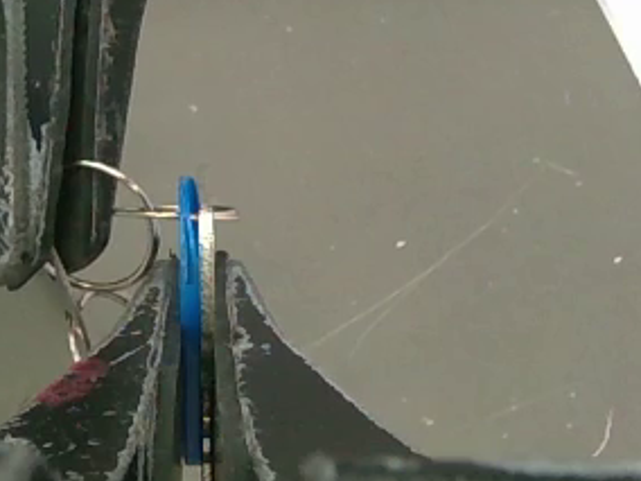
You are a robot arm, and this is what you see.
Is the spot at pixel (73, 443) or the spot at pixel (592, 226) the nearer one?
The spot at pixel (73, 443).
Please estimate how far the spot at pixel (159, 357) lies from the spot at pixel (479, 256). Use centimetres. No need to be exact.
Roughly 53cm.
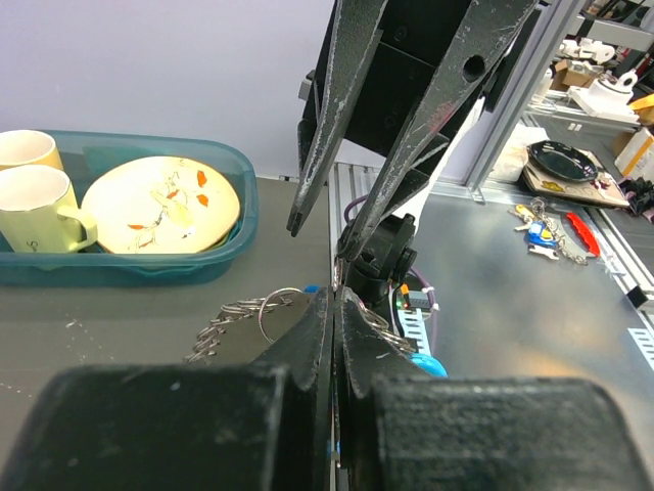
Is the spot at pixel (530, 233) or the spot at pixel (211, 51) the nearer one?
The spot at pixel (211, 51).
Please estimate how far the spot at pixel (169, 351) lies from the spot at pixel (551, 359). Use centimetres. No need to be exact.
Roughly 50cm.
